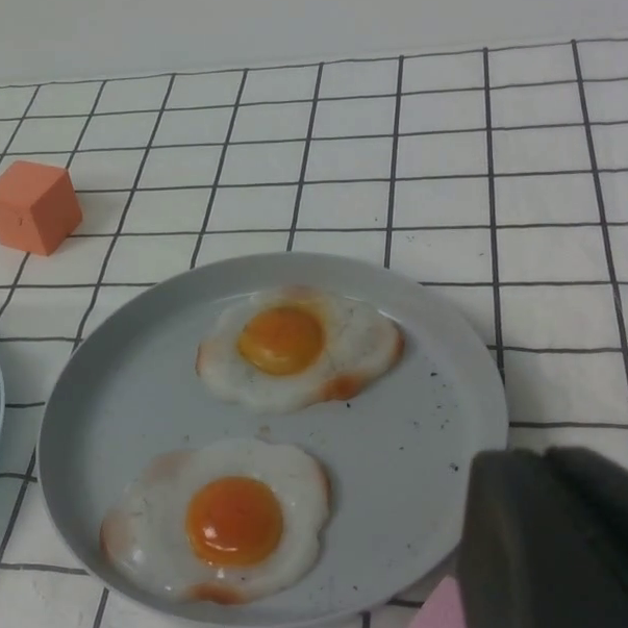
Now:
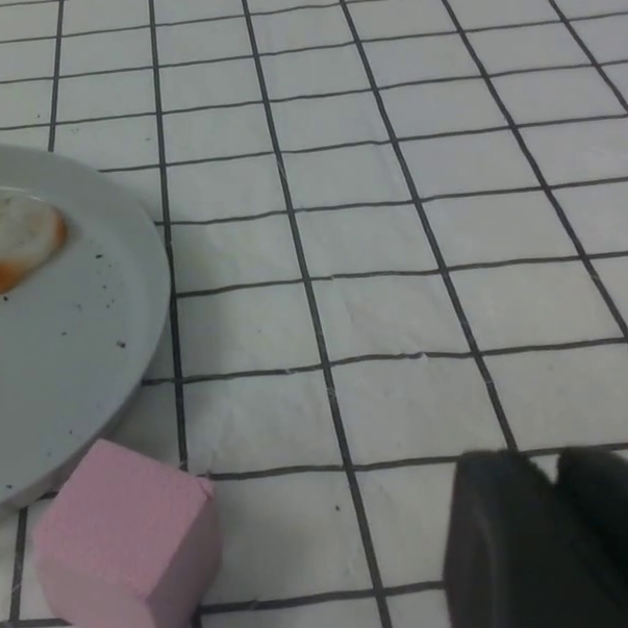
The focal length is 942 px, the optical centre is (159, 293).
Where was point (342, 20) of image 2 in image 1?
out of view
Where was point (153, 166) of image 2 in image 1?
[486, 284]
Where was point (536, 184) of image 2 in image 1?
out of view
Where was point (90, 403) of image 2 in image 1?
[426, 520]
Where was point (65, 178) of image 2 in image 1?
[403, 295]
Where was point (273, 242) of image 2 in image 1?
[606, 380]
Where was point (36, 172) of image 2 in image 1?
[377, 287]
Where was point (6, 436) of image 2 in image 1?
[352, 539]
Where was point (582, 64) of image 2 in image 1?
out of view
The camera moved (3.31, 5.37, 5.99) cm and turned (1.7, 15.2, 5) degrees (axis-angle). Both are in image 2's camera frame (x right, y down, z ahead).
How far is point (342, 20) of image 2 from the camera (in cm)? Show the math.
In image 1: out of view, so can't triangulate
Depth: about 45.8 cm
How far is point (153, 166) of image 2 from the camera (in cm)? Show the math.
In image 1: (486, 284)
Lens distortion: small
Corrected for the turn = (486, 284) rotated by (-1.7, -15.2, -5) degrees = (223, 295)
Disparity in y = 295 - 166 = 129 px
Pixels from centre = 295 - 293 = 2 px
Depth = (focal length * move down - pixels from centre * move ahead) / disparity = (942 * 5.37 - 2 * 5.99) / 129 = (5058.54 - 11.98) / 129 = 5046.56 / 129 = 39.1 cm
